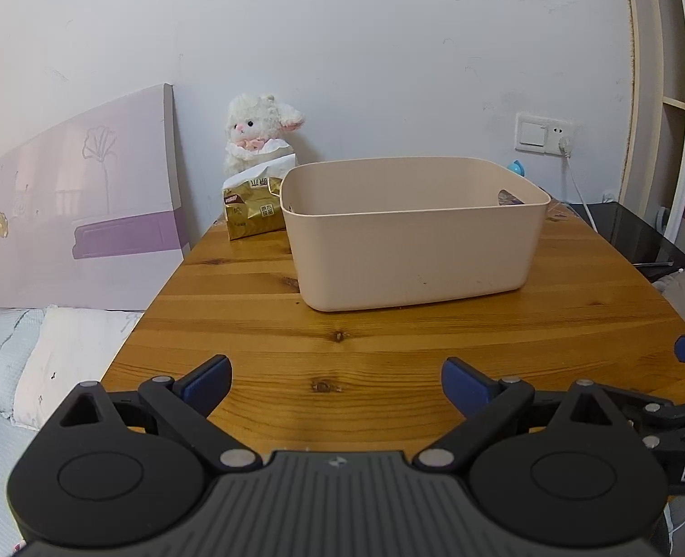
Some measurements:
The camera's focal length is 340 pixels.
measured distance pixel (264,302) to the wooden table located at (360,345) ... 0.131 meters
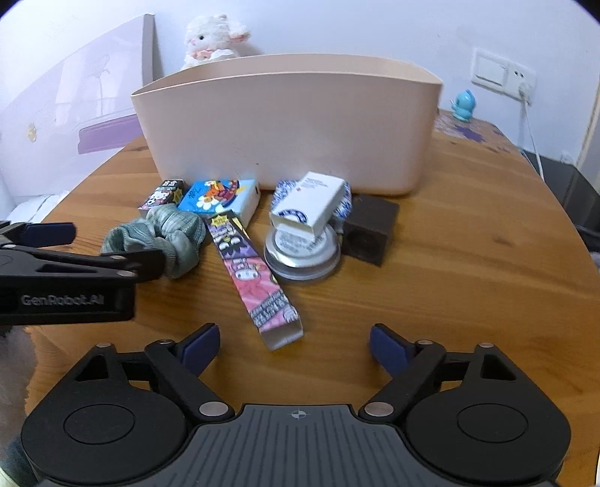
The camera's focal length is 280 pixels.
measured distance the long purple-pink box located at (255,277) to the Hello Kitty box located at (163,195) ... 0.140 meters
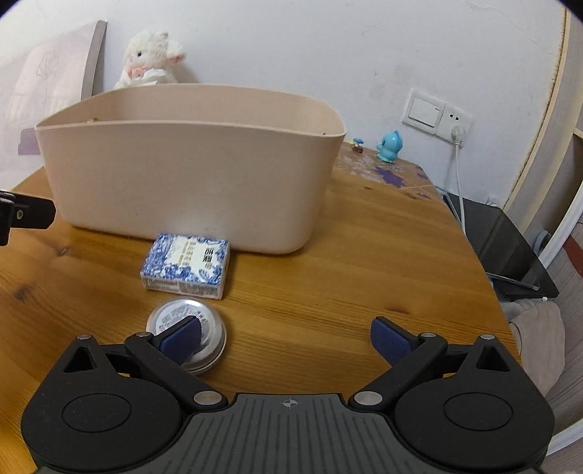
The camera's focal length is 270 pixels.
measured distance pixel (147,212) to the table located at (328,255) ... 0.169 meters
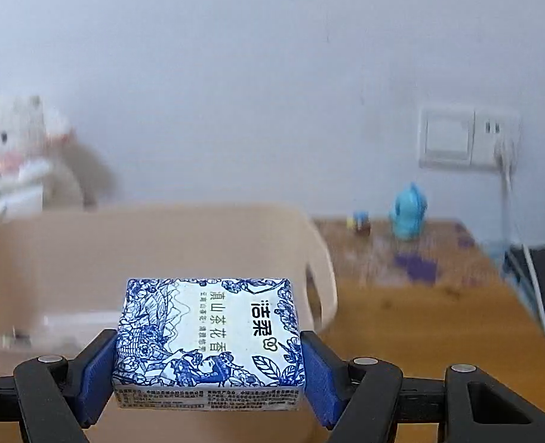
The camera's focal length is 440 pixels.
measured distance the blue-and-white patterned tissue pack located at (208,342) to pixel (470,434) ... 0.084 meters
